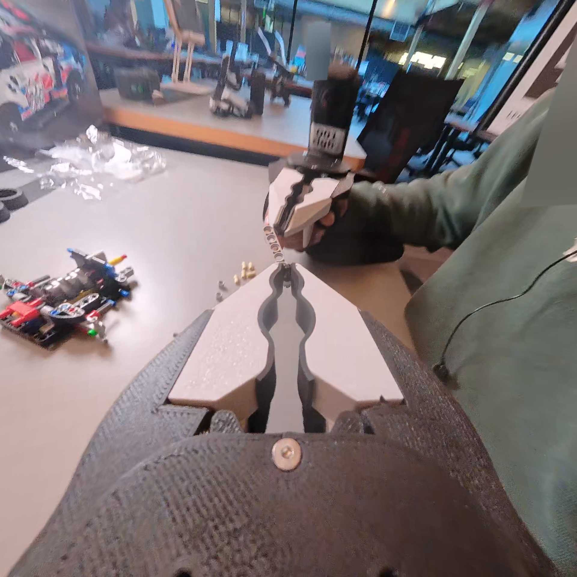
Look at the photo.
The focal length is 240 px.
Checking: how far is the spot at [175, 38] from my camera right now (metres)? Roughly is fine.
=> 0.84
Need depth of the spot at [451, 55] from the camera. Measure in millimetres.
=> 4650
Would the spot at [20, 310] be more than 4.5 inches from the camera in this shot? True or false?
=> True
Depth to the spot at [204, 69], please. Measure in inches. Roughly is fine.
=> 92
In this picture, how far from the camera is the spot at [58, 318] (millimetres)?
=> 204
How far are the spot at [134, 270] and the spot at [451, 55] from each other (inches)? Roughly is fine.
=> 278
